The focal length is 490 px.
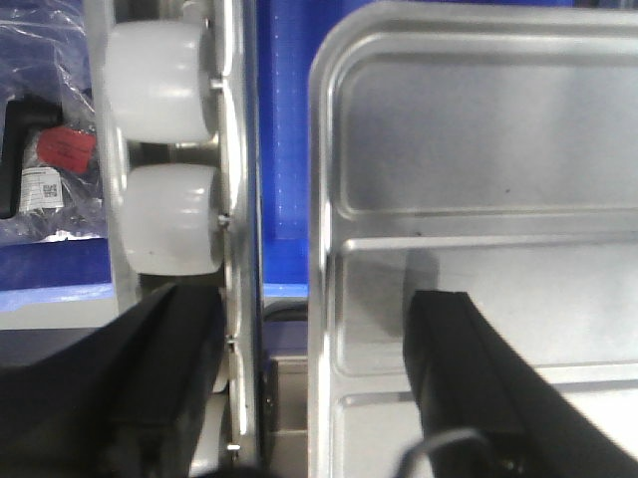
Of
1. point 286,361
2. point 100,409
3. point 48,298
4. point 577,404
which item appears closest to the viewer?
point 100,409

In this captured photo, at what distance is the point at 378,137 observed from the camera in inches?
4.76

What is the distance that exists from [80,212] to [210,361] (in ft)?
1.775

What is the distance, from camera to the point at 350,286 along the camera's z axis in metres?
0.131

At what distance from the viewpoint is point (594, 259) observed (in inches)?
5.25

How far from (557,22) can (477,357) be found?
0.077m

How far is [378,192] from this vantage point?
0.410 feet

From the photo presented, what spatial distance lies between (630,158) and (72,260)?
570mm

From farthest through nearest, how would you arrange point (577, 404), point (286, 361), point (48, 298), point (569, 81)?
1. point (48, 298)
2. point (286, 361)
3. point (577, 404)
4. point (569, 81)

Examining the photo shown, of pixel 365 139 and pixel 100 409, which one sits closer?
pixel 100 409

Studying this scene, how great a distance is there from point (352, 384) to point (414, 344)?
38 mm

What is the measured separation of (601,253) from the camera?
133 millimetres

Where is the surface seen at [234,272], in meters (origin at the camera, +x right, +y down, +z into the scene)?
(-0.022, 0.017, 0.150)

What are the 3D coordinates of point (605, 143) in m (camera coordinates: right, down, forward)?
(0.075, -0.018, 0.125)

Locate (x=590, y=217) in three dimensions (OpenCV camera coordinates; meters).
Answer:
(0.074, 0.000, 0.130)

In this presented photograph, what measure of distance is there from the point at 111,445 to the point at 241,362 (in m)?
0.081

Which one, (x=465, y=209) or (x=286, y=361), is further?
(x=286, y=361)

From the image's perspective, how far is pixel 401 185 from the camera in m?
0.125

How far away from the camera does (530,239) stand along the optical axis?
0.131 metres

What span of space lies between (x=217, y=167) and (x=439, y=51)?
0.071 m

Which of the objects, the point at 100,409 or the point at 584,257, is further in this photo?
the point at 584,257

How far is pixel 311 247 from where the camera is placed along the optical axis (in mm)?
126

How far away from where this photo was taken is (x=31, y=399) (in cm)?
6.6
